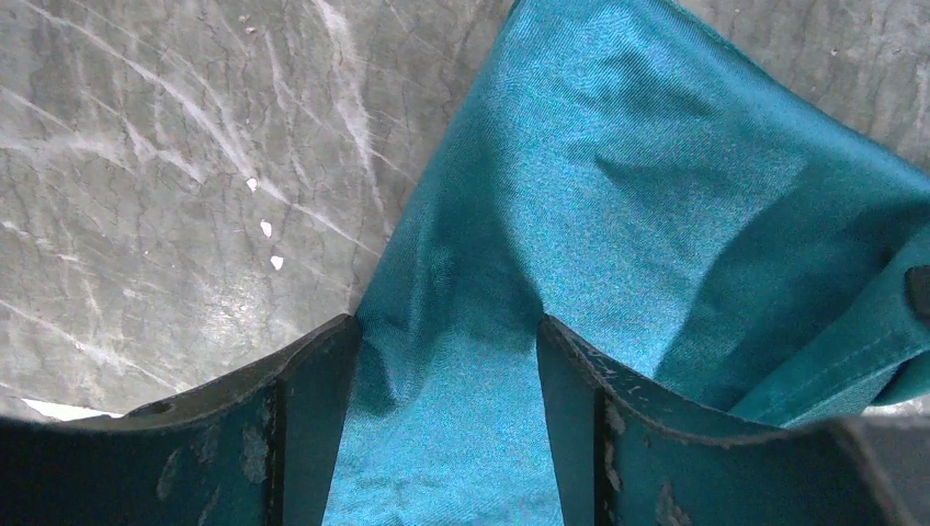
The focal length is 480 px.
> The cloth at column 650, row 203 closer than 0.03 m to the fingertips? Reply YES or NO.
NO.
